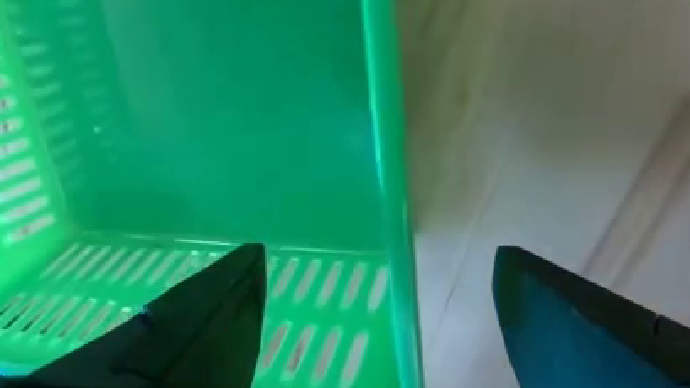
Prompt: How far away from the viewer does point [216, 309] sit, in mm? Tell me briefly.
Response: The camera is 76mm from point [216, 309].

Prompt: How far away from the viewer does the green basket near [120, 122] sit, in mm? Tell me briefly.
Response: The camera is 171mm from the green basket near [120, 122].

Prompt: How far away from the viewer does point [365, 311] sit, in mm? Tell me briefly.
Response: The camera is 143mm from point [365, 311].

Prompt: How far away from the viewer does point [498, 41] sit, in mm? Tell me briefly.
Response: The camera is 128mm from point [498, 41].

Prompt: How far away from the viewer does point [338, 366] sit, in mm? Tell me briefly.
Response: The camera is 128mm from point [338, 366].

